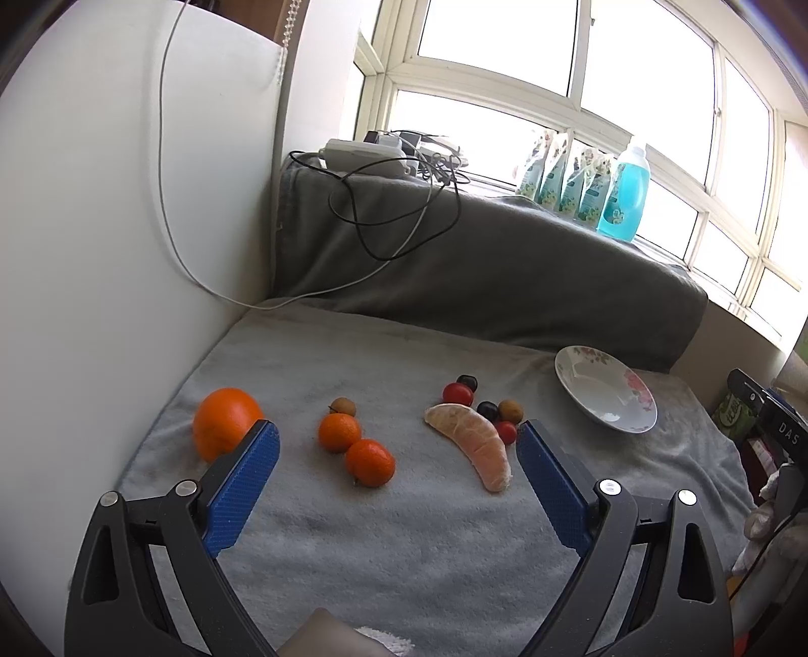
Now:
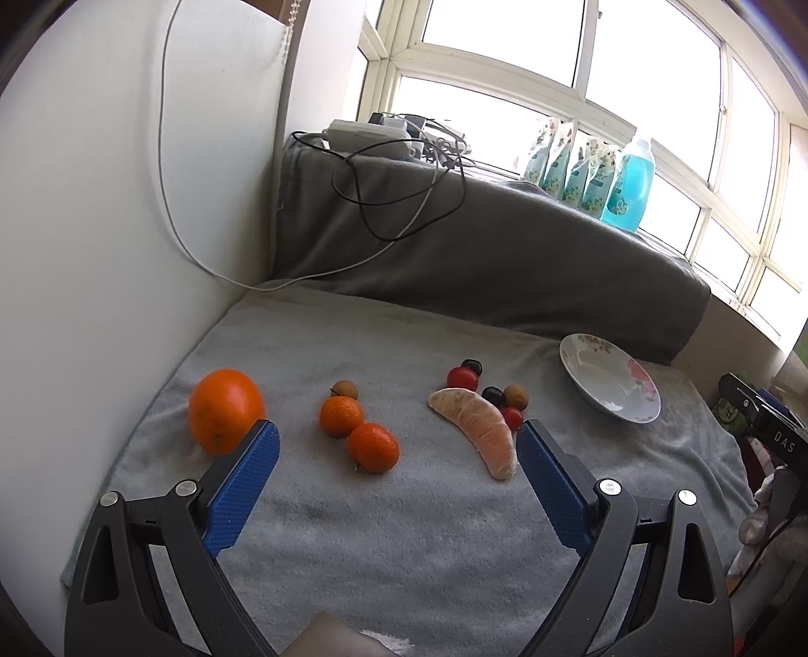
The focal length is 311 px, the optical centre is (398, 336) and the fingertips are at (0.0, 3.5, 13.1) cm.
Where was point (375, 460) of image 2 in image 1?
[372, 475]
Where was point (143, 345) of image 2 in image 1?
[148, 363]
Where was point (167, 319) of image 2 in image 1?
[171, 337]
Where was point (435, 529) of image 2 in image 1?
[430, 540]
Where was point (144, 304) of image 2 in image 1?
[149, 323]
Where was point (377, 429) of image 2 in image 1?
[374, 445]
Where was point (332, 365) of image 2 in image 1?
[332, 383]
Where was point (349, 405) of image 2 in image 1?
[347, 422]
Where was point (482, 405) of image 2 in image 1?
[477, 420]
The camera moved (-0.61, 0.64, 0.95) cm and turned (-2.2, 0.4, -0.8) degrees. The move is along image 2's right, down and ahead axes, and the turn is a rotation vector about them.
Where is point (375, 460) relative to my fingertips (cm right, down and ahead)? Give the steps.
In image 1: (372, 475)
Lens distortion: small
Corrected for the turn = (372, 475) rotated by (2.2, -0.4, 0.8) degrees = (368, 461)
Disparity in x = 368 - 375 = -7 px, too small to triangulate
Estimated depth ~ 21.7 cm
Right of the camera ~ -1.7 cm
Down from the camera ~ 9.2 cm
From the fingertips = (right, down, depth) - fingertips = (-1.7, 9.2, 21.7) - (0.0, 3.5, 13.1) = (-1.7, 5.7, 8.6) cm
Is that point where the fingertips would close? no
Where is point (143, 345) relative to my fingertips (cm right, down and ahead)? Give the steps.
In image 1: (148, 363)
Lens distortion: too large to triangulate
Estimated depth ~ 21.0 cm
Right of the camera ~ -23.0 cm
Down from the camera ~ 0.9 cm
From the fingertips = (right, down, depth) - fingertips = (-23.0, 0.9, 21.0) - (0.0, 3.5, 13.1) = (-23.0, -2.6, 7.9) cm
Is that point where the fingertips would close? no
